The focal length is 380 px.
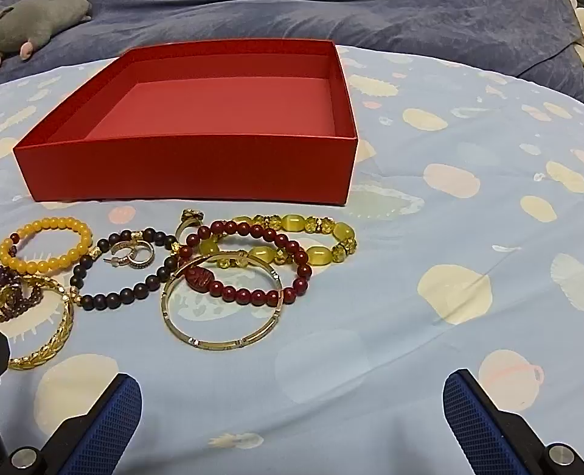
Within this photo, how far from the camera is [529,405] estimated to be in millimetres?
143

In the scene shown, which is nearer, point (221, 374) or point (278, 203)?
point (221, 374)

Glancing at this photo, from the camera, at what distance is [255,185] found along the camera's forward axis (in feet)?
0.78

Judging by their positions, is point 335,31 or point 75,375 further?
point 335,31

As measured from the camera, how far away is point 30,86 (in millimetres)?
485

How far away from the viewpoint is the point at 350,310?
18.6 cm

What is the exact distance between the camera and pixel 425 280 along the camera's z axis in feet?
0.66

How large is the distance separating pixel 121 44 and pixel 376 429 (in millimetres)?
1091

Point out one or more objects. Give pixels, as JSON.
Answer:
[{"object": "red bead bracelet", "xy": [255, 260]}, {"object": "small ring", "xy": [189, 220]}]

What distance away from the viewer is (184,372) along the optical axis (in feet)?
0.52

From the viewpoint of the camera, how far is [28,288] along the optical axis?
0.623 ft

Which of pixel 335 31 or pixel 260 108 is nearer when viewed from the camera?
pixel 260 108

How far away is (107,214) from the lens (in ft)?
0.78

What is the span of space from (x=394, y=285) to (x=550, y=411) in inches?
4.32

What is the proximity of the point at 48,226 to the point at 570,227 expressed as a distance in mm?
396

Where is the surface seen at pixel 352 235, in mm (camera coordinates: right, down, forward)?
(36, -1, 221)

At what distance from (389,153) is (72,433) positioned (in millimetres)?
287

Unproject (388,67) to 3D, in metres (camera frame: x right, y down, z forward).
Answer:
(0.132, -0.238, 0.477)
